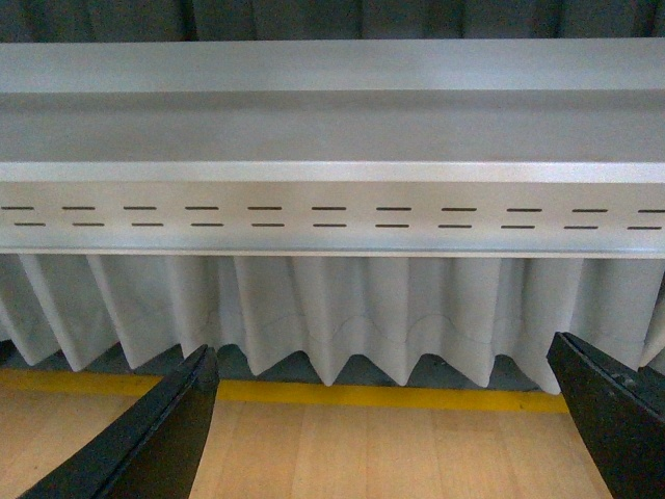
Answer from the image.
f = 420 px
### Pick the farther one: the point at [188, 394] or the point at [228, 299]. Reply in plain English.
The point at [228, 299], it's more distant.

### Tell me how far into the scene the point at [578, 393] sits, measured from the camera. Reply in plain English.
8.9 cm or so.

### depth check: the point at [373, 36] vs the point at [472, 285], which is farther
Reply in plain English.
The point at [472, 285] is deeper.

### Distance between the point at [373, 36] and the point at [188, 394] please
Reply in plain English.
It's about 56.4 cm.

### Camera-to-point at [459, 431] range? Reply in plain English.
Its depth is about 73.3 cm.

### How far would I have to move to get from the point at [459, 431] to the point at [228, 299] in a straight line? Reply in plain English.
~49.5 cm

### Give me the depth of the point at [429, 264]. Reply in plain English.
I'd estimate 77.1 cm.

